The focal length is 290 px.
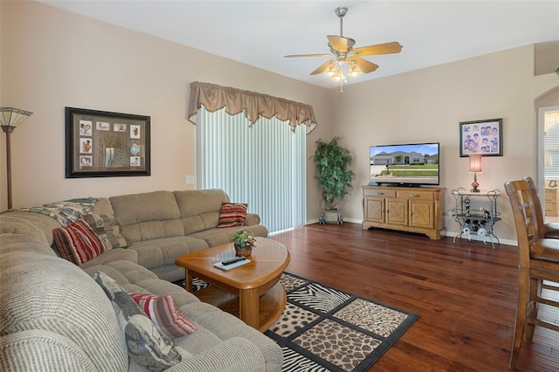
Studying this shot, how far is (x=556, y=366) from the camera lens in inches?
71.8

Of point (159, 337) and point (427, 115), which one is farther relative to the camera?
point (427, 115)

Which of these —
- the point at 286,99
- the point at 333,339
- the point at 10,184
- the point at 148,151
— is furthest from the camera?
the point at 286,99

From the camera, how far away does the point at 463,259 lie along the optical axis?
394 cm

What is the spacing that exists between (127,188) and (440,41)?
16.1ft

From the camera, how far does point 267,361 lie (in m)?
1.23

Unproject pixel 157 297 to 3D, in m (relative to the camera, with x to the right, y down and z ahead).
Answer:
(-0.62, 0.57, 1.50)

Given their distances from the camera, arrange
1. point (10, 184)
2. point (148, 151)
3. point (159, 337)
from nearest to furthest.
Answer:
point (159, 337) → point (10, 184) → point (148, 151)

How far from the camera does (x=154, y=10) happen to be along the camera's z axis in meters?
3.37

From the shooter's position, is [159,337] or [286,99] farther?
[286,99]

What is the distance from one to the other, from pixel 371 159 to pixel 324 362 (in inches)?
186

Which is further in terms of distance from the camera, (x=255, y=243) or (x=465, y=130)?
(x=465, y=130)

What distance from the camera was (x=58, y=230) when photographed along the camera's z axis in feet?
8.14

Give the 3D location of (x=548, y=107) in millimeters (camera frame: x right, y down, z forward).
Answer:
(4191, -1220, 4555)

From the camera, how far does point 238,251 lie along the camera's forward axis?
260 centimetres

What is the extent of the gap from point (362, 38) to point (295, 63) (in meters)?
1.31

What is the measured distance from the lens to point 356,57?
3359 mm

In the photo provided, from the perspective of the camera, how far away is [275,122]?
5684 millimetres

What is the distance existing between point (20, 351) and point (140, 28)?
418 cm

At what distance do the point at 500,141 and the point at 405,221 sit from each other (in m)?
1.95

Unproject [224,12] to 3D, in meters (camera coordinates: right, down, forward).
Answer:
(-0.65, -2.04, 3.43)

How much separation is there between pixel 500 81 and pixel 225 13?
438 cm

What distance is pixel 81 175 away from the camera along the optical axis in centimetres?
345
